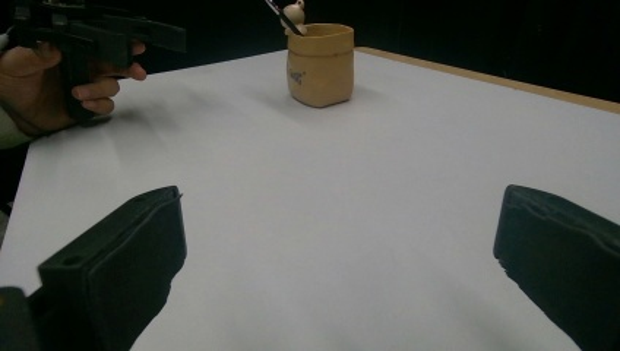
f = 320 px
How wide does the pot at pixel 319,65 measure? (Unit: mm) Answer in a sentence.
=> Side to side, the width of the pot at pixel 319,65 is about 74 millimetres.
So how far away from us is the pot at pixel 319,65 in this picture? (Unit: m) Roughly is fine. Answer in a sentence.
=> Relative to the camera, the pot at pixel 319,65 sits at a depth of 0.34 metres.
